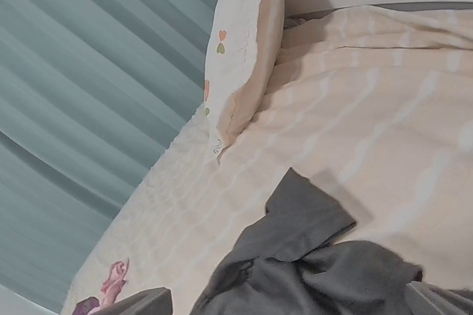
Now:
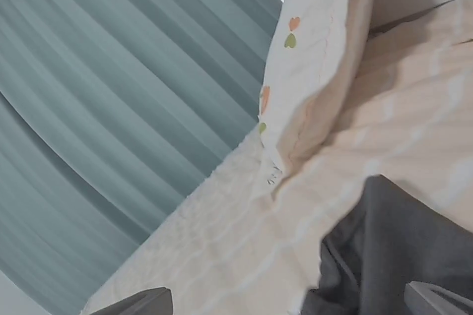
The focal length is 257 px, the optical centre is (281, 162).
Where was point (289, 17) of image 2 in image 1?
[218, 29]
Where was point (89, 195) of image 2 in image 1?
[57, 181]
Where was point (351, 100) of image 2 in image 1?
[270, 86]
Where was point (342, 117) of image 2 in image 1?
[263, 100]
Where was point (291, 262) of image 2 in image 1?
[229, 200]
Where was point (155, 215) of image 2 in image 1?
[122, 189]
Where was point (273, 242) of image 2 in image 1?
[220, 191]
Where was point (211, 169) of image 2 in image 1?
[169, 140]
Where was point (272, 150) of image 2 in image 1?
[214, 128]
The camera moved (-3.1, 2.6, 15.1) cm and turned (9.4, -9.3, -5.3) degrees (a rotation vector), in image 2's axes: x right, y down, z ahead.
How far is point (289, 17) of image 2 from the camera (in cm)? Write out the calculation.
In image 1: (218, 29)
Lens distortion: too large to triangulate
Depth by eye ≈ 33.0 cm
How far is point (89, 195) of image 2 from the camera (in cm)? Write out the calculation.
In image 1: (57, 181)
Lens distortion: too large to triangulate
Depth by eye ≈ 138.5 cm
